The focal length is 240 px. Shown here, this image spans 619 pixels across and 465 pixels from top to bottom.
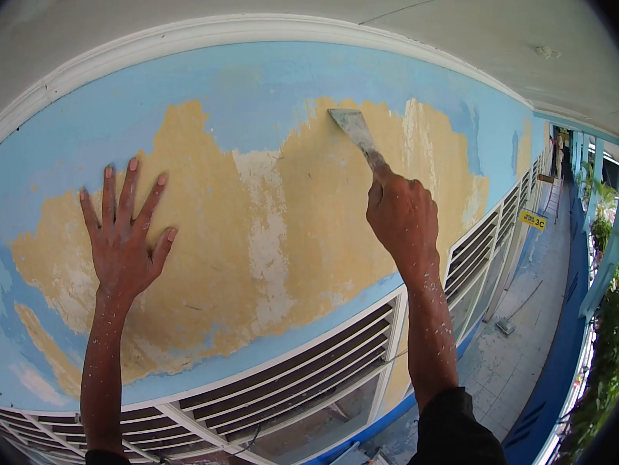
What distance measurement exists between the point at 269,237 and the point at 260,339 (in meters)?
0.228

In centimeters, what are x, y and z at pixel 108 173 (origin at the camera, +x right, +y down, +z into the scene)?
(-25.3, -7.4, 21.4)

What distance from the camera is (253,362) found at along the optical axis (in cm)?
46.8

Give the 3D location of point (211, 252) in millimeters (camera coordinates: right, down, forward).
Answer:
(-146, 30, 334)

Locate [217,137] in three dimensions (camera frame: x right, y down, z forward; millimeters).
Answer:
(-122, -127, 283)

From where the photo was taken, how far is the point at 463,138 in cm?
62.2

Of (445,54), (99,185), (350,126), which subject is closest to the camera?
(99,185)

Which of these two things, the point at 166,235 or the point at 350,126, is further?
the point at 350,126

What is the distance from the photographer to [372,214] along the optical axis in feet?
0.962

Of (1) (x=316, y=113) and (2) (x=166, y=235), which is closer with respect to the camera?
(2) (x=166, y=235)

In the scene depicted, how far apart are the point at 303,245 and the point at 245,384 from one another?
0.405m

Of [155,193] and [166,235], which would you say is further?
[166,235]

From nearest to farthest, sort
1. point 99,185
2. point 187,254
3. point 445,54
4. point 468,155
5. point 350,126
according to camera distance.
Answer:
point 99,185
point 187,254
point 350,126
point 445,54
point 468,155

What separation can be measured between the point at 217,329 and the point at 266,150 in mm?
322

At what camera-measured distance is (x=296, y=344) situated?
20.30 inches

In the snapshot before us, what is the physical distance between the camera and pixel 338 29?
286 mm

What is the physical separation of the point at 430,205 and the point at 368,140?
0.152 meters

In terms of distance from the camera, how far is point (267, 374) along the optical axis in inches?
20.78

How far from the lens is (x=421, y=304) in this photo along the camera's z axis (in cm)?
25.5

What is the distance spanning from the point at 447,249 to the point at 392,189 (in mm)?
652

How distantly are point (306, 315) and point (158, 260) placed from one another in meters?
0.321

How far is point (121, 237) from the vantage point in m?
0.236

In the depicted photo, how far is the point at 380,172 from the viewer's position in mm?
291
